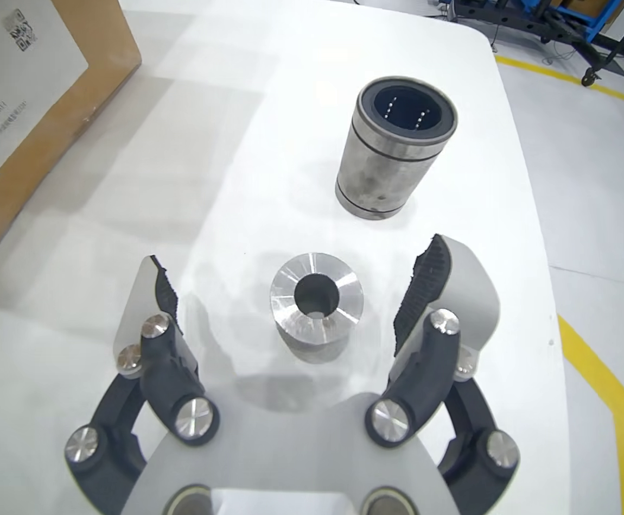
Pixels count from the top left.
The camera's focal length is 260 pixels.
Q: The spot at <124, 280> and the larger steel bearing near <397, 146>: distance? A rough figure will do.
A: 17 cm
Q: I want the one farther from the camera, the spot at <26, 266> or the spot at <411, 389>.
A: the spot at <26, 266>
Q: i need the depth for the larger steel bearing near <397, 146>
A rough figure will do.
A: 12 cm
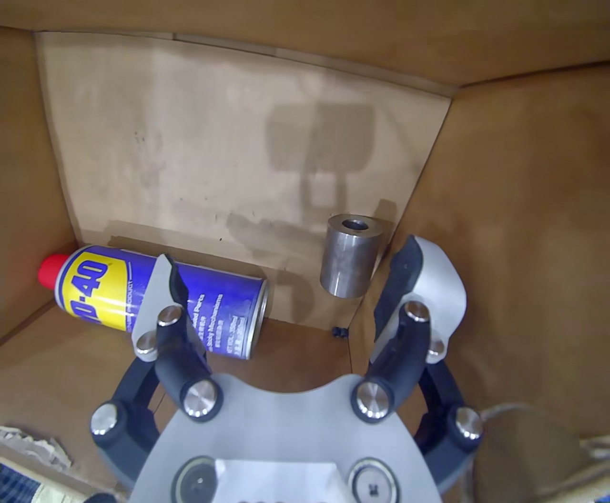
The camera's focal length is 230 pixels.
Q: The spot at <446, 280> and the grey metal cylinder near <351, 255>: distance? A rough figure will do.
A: 7 cm
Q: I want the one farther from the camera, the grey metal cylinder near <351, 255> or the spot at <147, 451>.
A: the grey metal cylinder near <351, 255>
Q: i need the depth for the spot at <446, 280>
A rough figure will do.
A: 8 cm
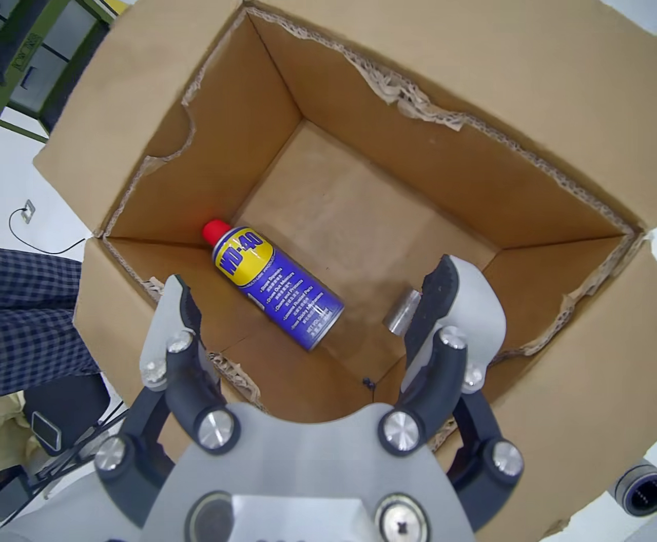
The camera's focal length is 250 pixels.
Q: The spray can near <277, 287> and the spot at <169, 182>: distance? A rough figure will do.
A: 14 cm
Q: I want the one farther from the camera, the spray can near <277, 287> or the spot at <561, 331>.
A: the spray can near <277, 287>
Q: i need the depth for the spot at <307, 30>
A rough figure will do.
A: 16 cm
